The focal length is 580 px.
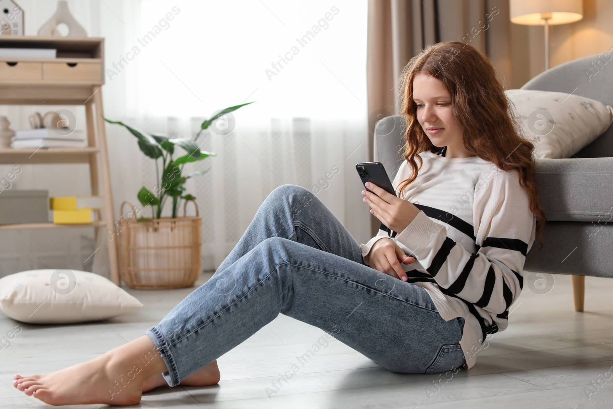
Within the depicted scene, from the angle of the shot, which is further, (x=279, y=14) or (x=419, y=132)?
(x=279, y=14)

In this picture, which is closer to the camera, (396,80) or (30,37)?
(30,37)

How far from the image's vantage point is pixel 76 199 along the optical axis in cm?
207

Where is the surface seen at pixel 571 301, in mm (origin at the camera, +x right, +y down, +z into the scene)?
(781, 286, 1731)

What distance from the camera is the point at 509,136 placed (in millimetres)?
1006

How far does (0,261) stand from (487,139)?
2002 mm

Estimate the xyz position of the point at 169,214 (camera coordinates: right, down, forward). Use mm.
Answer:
(-575, 41, 2455)

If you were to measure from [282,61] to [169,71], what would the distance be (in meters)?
0.48

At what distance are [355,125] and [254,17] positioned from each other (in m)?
0.64

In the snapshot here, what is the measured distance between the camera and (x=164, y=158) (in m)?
2.12

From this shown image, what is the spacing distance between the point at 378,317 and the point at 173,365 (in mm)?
308

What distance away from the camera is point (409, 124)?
3.70 ft

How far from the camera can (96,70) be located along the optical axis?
2.08 meters

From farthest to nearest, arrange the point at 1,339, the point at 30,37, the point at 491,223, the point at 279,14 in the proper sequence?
the point at 279,14 > the point at 30,37 > the point at 1,339 > the point at 491,223

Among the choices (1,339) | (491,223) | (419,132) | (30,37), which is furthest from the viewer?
(30,37)

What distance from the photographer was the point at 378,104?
2592 millimetres

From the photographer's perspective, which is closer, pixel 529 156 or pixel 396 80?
pixel 529 156

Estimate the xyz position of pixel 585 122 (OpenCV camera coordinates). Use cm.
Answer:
(69, -20, 145)

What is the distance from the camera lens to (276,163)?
2.56m

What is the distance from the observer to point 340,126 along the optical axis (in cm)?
262

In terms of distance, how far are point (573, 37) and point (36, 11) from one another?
7.59 ft

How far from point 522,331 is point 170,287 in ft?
4.04

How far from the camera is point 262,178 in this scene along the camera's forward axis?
8.34 feet
